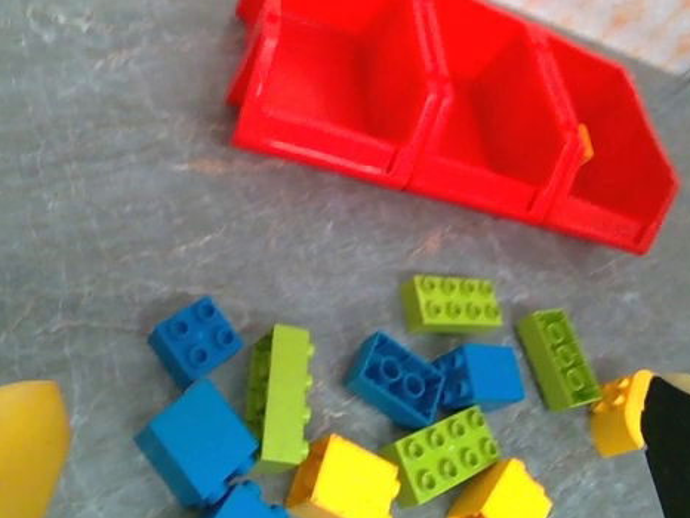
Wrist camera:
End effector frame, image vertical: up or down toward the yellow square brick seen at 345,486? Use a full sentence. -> In the wrist camera frame, the gripper points at the yellow square brick seen at 345,486 by going down.
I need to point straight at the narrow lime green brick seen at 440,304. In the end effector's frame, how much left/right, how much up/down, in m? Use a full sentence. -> To line the gripper up with the narrow lime green brick seen at 440,304 in its own frame, it should move 0.054 m right and 0.150 m down.
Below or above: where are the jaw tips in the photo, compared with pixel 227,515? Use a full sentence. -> The jaw tips appear above pixel 227,515 in the photo.
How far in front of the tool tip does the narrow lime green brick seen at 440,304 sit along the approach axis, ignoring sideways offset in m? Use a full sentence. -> The approach depth from the fingertips to the narrow lime green brick seen at 440,304 is about 0.228 m.
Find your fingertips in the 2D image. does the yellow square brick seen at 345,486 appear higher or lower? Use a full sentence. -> The yellow square brick seen at 345,486 is lower in the 2D image.
